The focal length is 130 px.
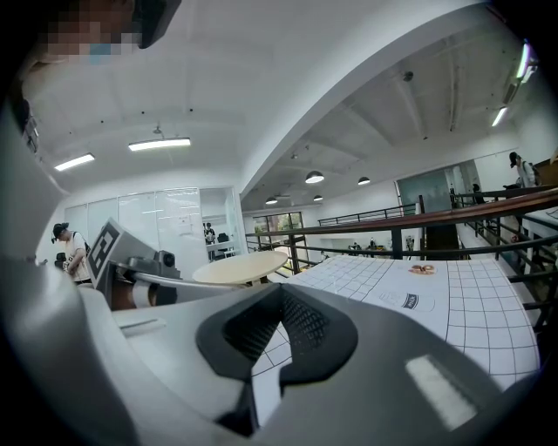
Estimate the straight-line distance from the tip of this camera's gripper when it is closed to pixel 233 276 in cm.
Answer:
96.2

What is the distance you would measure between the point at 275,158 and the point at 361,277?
1986 millimetres

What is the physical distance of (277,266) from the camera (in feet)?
3.408

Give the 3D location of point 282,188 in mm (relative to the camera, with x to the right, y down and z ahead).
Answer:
(133, -1787, 7120)

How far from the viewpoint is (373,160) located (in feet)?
15.874

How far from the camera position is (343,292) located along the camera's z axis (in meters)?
0.480

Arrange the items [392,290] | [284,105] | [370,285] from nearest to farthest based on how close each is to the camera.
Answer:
[392,290] < [370,285] < [284,105]

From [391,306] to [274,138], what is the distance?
209.0 centimetres

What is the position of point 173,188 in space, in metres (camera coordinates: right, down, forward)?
(-2.707, -0.824, 2.765)

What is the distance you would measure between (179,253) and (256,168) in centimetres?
271.5

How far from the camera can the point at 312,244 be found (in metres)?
8.250

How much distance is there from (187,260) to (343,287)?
350.9 cm

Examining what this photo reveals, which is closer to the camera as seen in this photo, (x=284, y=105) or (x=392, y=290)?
(x=392, y=290)

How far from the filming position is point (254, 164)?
250.1 centimetres

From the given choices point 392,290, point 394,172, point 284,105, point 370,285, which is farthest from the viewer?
point 394,172

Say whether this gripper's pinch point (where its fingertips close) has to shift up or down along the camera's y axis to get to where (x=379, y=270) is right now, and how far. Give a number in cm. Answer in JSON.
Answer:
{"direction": "down", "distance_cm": 20.3}

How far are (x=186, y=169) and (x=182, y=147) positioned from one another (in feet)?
2.011

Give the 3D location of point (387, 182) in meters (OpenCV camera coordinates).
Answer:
(4.715, -1.699, 4.752)

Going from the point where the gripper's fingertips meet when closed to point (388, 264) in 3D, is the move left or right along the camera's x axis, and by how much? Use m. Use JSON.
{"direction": "right", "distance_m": 0.606}

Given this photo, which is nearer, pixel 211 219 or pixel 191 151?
pixel 191 151

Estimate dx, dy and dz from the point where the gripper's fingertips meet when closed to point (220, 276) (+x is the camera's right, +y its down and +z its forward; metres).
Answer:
(-0.476, 0.393, 0.849)

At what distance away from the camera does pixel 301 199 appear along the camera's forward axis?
22.829ft

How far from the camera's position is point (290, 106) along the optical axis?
4.321 ft

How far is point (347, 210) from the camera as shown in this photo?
6.760m

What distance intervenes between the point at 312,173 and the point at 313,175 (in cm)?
6.4

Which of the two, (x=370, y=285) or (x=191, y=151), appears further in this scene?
(x=191, y=151)

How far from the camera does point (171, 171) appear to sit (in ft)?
9.021
